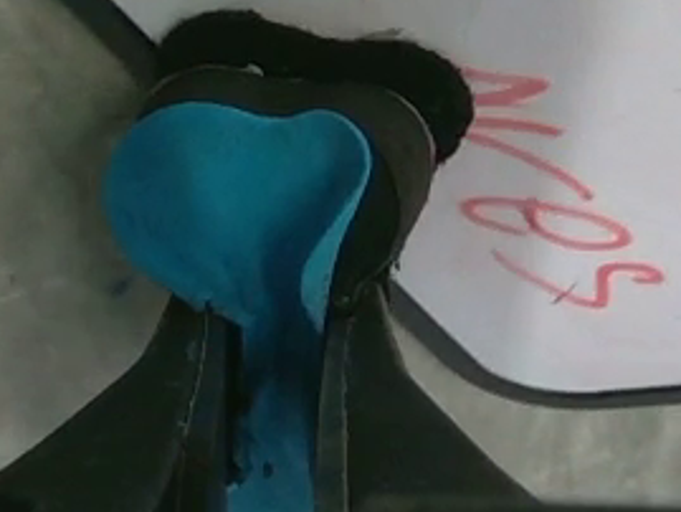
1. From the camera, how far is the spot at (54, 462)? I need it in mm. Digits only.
87
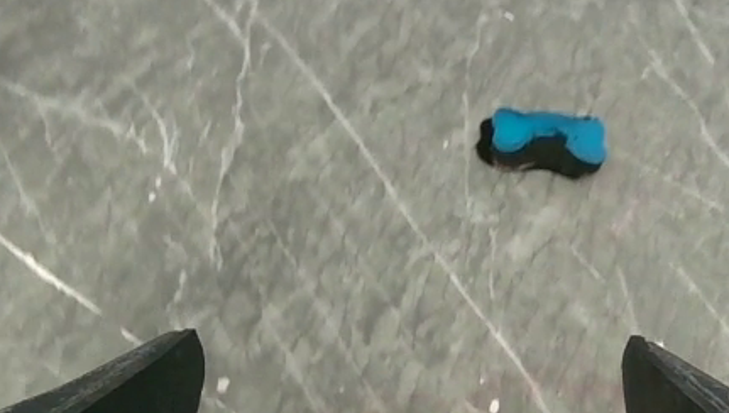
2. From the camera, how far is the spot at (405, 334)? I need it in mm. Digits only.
402
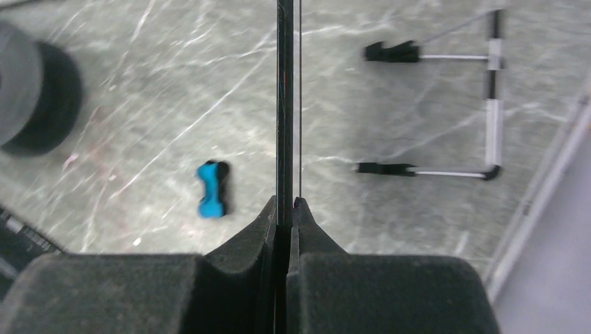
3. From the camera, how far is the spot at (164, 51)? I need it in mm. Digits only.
465
